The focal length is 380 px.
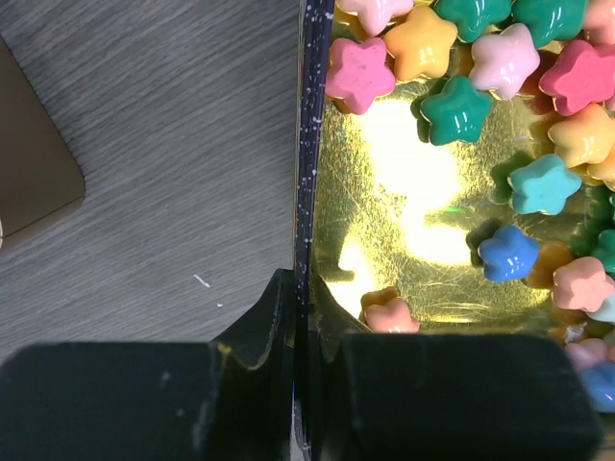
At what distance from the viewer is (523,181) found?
0.14m

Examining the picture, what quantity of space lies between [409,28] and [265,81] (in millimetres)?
67

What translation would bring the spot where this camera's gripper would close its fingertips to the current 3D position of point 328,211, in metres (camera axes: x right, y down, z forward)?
(0.012, -0.027, 0.009)

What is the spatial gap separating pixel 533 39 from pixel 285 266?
0.467 feet

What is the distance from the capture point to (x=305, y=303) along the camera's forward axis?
10.2 centimetres

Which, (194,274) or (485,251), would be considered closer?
(485,251)

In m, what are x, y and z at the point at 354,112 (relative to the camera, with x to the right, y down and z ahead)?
(0.016, -0.042, 0.131)

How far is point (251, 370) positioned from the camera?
4.1 cm

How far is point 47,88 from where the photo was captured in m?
0.17

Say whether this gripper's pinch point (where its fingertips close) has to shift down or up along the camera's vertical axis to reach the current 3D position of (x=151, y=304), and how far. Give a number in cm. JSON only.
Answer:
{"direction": "down", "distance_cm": 2.4}

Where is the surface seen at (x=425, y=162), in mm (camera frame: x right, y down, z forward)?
(47, -28, 150)

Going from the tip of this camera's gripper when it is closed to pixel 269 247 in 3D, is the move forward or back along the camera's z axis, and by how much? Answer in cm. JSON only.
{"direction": "forward", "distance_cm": 4.8}

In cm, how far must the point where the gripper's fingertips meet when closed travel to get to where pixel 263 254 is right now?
5.4

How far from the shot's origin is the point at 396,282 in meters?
0.17

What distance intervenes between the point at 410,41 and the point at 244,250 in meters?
0.12

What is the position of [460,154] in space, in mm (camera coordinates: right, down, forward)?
(60, -31, 148)

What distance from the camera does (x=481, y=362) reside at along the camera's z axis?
0.106ft

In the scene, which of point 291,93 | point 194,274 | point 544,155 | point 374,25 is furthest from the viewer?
point 194,274

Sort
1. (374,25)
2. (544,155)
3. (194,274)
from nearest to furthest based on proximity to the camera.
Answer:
1. (374,25)
2. (544,155)
3. (194,274)

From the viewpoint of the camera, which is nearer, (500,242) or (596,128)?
(596,128)

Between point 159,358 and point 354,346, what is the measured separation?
0.02 meters

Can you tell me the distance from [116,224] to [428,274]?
15.9 centimetres

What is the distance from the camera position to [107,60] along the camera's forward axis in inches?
6.46

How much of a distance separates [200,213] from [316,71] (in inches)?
5.08

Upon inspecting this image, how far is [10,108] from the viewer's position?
0.511ft

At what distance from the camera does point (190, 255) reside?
0.20 m
